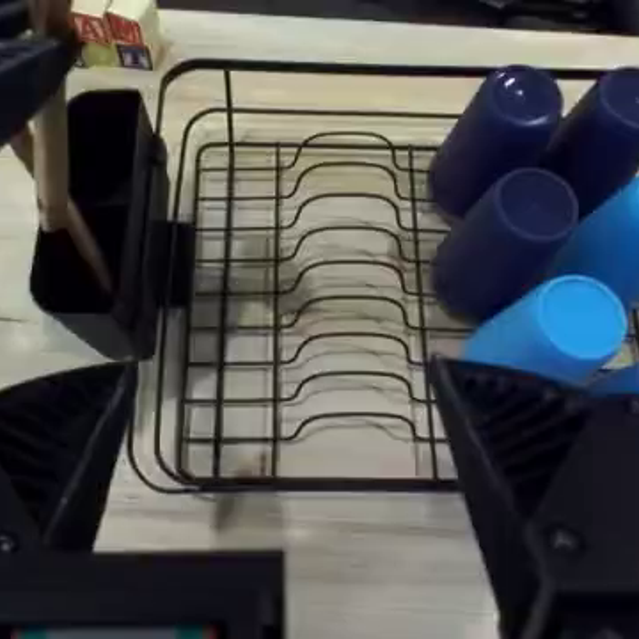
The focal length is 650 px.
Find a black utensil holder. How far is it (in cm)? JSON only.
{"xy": [118, 153], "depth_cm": 45.7}
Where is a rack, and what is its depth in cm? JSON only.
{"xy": [288, 373], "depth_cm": 47.7}
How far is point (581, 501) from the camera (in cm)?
12.4
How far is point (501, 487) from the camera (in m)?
0.135
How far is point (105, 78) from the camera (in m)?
0.573
